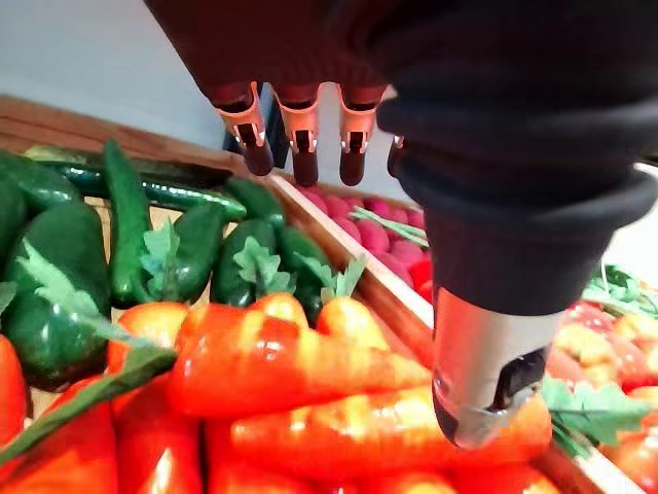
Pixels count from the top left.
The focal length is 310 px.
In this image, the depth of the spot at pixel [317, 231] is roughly 34.4 cm.
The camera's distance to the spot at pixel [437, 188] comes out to 6.0 cm.
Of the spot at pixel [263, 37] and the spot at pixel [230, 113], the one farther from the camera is the spot at pixel [230, 113].
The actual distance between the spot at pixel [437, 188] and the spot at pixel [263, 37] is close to 5.6 cm.
